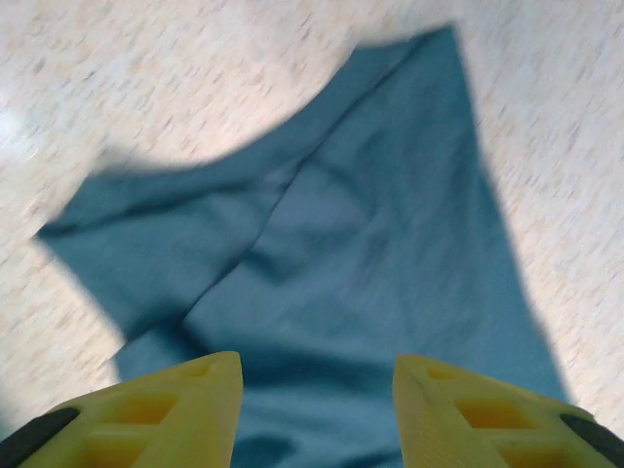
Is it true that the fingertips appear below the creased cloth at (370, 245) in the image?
yes
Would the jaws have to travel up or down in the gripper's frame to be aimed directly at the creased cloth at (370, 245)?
down
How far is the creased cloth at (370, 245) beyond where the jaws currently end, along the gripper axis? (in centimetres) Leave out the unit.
13.2
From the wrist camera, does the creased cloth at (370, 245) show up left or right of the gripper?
right
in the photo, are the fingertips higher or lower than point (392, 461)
higher
